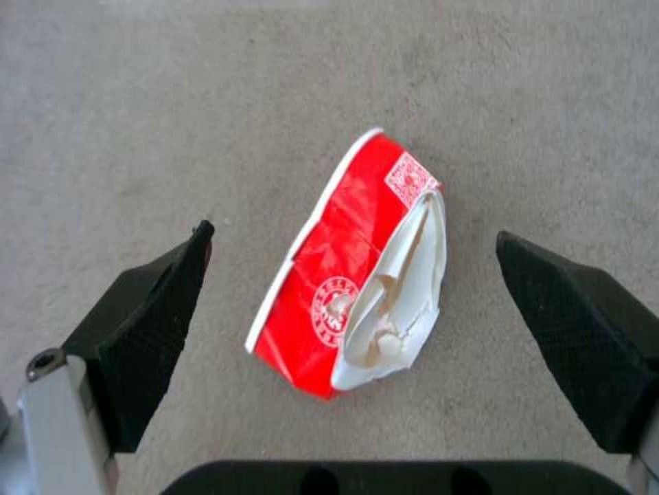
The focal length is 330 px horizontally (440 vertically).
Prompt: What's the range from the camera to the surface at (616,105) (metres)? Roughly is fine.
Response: It's 0.27 m away.

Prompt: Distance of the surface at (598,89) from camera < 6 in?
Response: No

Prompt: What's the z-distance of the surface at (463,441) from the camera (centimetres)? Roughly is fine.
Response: Its depth is about 23 cm.

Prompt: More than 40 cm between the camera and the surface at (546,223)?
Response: No

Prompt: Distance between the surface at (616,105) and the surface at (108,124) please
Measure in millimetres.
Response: Somewhere around 458 mm.

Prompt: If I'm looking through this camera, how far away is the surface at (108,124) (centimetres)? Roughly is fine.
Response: 33 cm from the camera.

